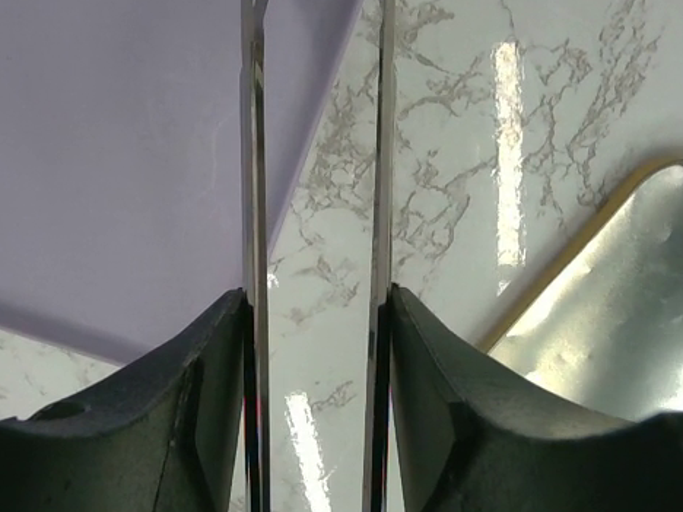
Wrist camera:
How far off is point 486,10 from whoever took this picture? around 21.9cm
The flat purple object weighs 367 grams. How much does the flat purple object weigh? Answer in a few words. 367 grams
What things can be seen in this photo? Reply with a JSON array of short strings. ["flat purple object", "shiny silver object with a gold-brown edge", "marbled white surface", "gripper fingers"]
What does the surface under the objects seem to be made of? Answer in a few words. Marble or a marble-look material
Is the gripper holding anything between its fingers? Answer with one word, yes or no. No
